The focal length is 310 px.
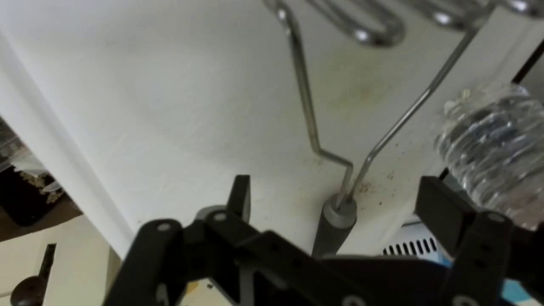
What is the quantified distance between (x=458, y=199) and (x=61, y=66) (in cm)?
17.4

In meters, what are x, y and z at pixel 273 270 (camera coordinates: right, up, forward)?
(0.000, -0.031, 0.082)

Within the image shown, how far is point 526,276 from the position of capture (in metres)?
0.113

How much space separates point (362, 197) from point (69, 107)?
0.225 m

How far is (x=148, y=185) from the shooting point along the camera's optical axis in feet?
0.645

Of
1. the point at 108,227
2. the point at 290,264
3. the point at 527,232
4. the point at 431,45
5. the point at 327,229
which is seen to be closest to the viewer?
the point at 290,264

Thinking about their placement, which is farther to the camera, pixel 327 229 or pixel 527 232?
pixel 327 229

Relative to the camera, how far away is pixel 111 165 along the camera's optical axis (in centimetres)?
17.8

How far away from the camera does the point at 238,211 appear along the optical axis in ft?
0.409

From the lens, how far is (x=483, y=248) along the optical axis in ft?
0.297

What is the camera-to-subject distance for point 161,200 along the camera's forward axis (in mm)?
212

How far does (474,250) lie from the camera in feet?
0.296

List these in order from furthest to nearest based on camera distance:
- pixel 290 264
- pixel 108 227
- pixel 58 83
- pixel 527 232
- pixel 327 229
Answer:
pixel 327 229 > pixel 108 227 > pixel 58 83 > pixel 527 232 > pixel 290 264

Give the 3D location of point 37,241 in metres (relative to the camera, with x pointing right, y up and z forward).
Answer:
(-0.487, -0.179, 0.641)

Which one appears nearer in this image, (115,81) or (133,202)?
(115,81)

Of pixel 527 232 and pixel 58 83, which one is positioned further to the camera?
pixel 58 83

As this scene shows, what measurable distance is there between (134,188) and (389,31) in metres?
0.171

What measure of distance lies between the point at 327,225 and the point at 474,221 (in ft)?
0.518

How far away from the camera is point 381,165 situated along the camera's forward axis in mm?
243

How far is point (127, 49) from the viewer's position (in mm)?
129

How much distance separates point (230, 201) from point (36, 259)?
0.691 m

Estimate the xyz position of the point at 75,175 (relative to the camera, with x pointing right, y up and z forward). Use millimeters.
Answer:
(-114, -12, 178)

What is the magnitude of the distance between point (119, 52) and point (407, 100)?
16.0cm
